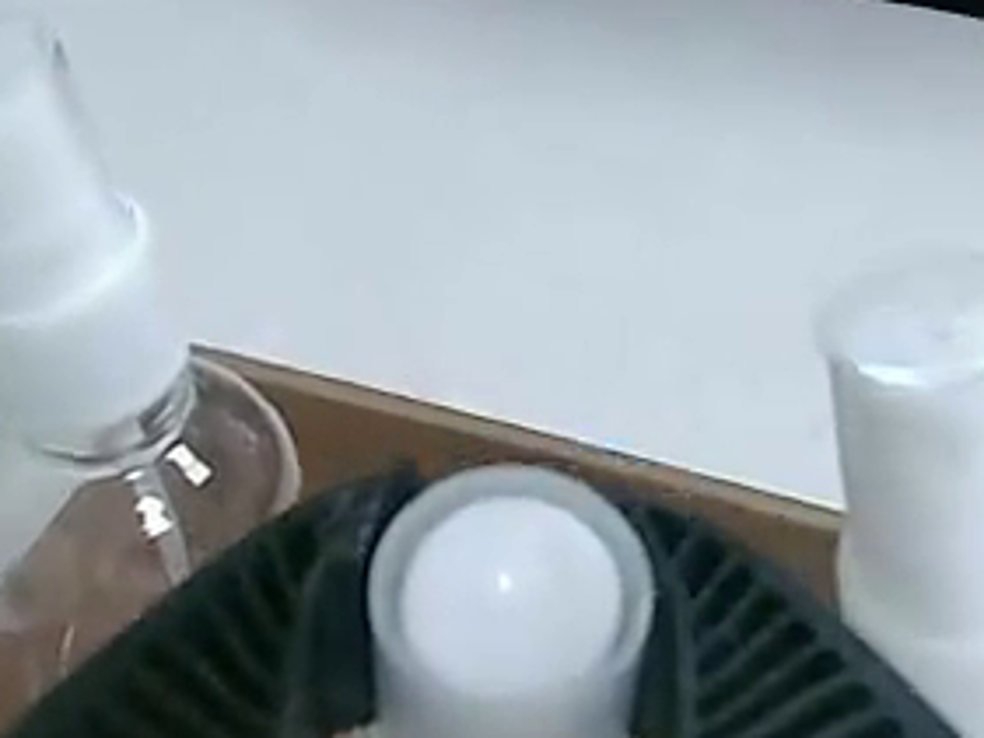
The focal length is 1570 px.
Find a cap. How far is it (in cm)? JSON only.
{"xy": [509, 585], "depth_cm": 12.2}
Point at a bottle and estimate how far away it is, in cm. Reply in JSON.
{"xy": [127, 456], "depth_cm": 17.9}
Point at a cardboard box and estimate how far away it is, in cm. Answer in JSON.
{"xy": [355, 435], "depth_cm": 26.2}
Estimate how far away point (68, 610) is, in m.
0.189
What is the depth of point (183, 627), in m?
0.116
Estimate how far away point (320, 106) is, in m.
0.393
